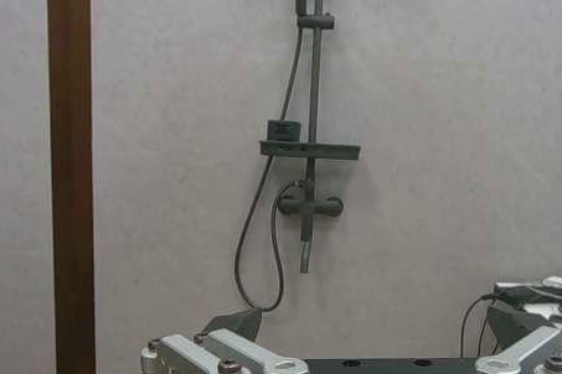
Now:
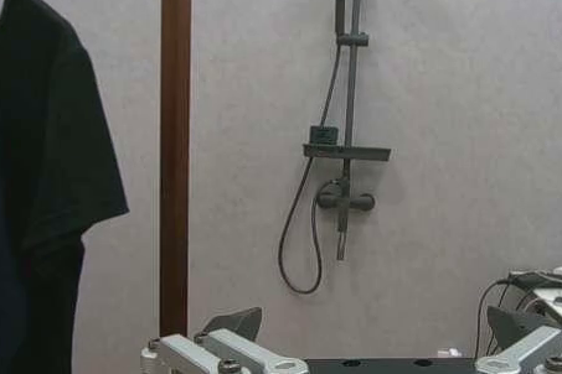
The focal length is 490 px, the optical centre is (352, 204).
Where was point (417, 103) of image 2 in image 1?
[390, 94]
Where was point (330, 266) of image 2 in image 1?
[293, 280]
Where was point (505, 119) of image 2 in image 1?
[488, 112]
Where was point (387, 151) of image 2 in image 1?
[357, 149]
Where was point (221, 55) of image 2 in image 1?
[165, 38]
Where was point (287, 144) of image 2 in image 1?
[242, 141]
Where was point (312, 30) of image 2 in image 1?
[269, 11]
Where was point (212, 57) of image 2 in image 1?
[155, 41]
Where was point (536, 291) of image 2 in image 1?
[526, 307]
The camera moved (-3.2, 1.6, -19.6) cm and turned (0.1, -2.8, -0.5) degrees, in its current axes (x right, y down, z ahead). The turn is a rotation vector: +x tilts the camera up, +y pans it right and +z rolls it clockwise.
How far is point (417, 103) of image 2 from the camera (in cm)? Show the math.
Same point in image 1: (390, 94)
Lens distortion: small
With the camera's turn undone = (390, 94) rotated by (-0.1, 2.8, 0.5) degrees = (415, 95)
Parallax in y = 95 - 103 = -8 px, too small to triangulate
Estimated depth: about 165.3 cm
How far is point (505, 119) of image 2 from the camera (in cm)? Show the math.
Same point in image 1: (488, 112)
Lens distortion: small
With the camera's turn undone = (488, 112) rotated by (-0.1, 2.8, 0.5) degrees = (515, 113)
Parallax in x = 515 - 505 = 10 px
Pixels from centre = 515 - 352 = 163 px
Depth = (focal length * move right - pixels from centre * move ahead) / parallax = (490 * (-3.2) - 163 * (-19.6)) / 10 = (-1568 - (-3194.8)) / 10 = 1626.8 / 10 = 162.7 cm
